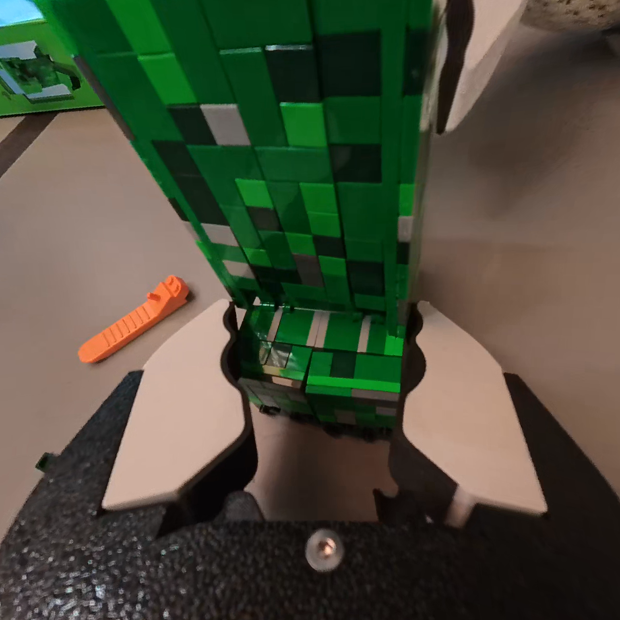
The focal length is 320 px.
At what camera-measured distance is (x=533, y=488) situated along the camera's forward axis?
0.059 metres

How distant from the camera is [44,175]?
329 mm

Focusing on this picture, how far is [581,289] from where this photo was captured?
0.540ft

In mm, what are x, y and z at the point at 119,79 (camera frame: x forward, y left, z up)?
(64, 35, 43)

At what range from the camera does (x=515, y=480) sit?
0.197 ft

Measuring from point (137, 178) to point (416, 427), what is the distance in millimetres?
319

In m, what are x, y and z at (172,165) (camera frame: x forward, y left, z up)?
(0.078, 0.032, 0.033)

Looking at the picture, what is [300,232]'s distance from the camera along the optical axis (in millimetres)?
86

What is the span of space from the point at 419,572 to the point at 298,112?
0.077 metres

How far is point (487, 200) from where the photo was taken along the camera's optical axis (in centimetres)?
20.9

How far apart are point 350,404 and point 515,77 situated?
1.057 ft

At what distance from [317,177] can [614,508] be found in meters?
0.085

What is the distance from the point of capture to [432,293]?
0.180 meters

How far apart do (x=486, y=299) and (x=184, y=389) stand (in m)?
0.157

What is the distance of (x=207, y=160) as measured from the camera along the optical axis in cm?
7.4

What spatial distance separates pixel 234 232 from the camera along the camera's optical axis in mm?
93

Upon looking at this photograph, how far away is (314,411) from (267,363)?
0.098 feet

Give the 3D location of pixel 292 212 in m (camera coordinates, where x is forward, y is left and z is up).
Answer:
(0.081, 0.004, 0.023)
